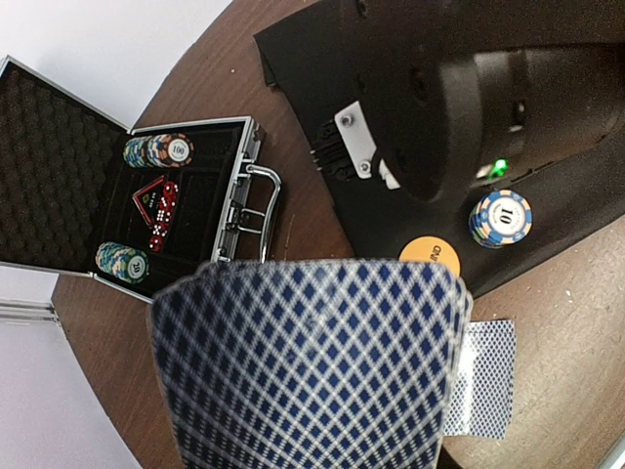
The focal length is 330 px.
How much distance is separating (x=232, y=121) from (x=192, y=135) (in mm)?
66

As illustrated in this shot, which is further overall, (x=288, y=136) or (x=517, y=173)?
(x=288, y=136)

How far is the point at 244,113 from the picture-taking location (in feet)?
1.152

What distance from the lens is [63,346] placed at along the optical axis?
45.9 centimetres

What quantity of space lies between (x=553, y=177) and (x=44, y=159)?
0.510 m

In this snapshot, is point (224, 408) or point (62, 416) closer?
point (224, 408)

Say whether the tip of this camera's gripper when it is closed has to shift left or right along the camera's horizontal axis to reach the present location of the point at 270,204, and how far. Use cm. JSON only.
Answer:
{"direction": "left", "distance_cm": 4.8}

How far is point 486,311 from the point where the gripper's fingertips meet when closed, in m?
0.187

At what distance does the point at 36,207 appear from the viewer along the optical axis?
10.79 inches

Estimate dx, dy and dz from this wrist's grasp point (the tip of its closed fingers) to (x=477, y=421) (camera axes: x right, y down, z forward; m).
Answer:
(0.122, 0.088, 0.120)

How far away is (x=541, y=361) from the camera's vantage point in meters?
0.207

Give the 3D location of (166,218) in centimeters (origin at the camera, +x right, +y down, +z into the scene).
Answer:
(-17.5, -2.9, 34.1)

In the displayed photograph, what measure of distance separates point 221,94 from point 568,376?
47.2cm

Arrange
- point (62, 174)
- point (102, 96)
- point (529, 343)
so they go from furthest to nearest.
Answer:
point (102, 96)
point (62, 174)
point (529, 343)

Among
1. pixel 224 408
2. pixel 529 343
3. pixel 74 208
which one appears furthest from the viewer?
pixel 74 208

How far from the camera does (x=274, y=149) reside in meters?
0.326

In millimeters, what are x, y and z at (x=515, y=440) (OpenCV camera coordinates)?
(155, 158, 200)

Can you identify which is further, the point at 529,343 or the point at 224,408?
the point at 529,343

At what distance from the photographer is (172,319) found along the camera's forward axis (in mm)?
46

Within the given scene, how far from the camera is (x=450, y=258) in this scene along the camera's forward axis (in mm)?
238

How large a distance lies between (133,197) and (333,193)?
0.896 feet

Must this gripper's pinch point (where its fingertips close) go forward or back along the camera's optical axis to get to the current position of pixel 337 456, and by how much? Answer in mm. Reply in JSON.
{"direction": "back", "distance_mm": 43}

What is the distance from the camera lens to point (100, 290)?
15.59 inches

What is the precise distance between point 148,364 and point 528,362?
394mm

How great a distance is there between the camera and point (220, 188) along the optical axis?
29.3cm

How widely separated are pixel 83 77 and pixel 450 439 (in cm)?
59.6

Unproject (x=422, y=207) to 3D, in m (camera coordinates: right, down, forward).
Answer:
(0.081, -0.029, 0.257)
